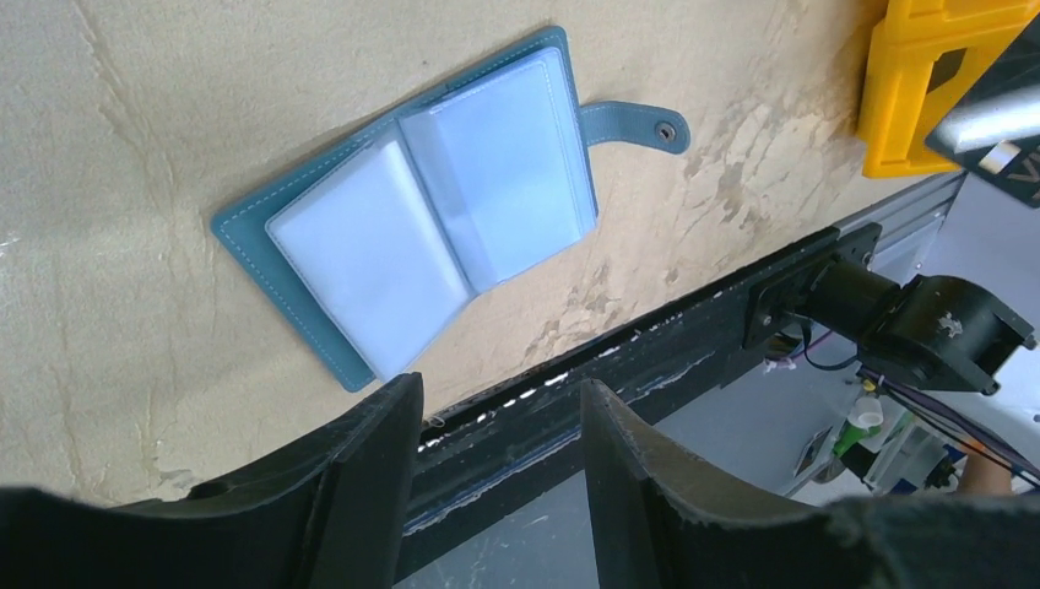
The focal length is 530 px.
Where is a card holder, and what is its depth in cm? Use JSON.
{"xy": [445, 199], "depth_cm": 22.6}
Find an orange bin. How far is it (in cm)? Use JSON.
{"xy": [943, 37], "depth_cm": 31.2}
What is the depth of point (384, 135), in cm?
19.9
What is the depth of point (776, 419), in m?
0.657
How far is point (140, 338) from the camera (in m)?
0.189
